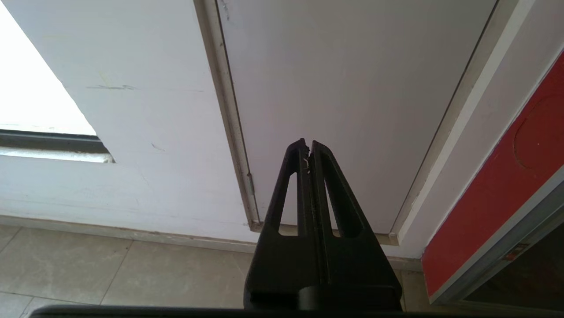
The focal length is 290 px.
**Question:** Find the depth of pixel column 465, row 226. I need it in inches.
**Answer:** I'd say 29.6 inches.

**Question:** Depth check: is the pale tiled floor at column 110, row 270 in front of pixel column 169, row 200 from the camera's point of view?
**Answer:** no

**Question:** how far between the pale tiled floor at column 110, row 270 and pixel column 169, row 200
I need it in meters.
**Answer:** Around 0.480 meters, point to point.

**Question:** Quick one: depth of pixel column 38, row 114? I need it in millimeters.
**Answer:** It's 891 millimeters away.

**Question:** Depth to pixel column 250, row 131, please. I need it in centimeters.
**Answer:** 77.2 centimeters from the camera.

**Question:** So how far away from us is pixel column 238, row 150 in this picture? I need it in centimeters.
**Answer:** Roughly 83.2 centimeters.

